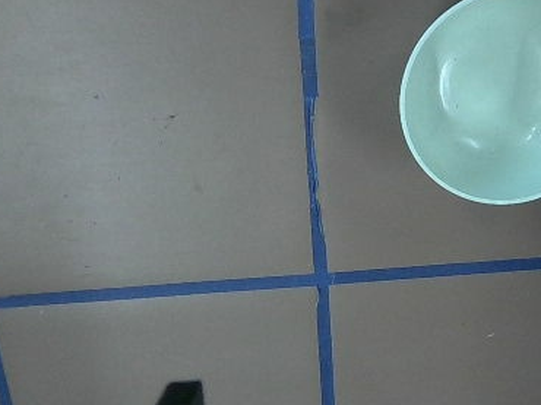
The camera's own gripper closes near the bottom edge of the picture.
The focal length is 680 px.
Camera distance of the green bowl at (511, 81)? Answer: 458 millimetres
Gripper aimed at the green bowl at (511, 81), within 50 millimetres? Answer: no
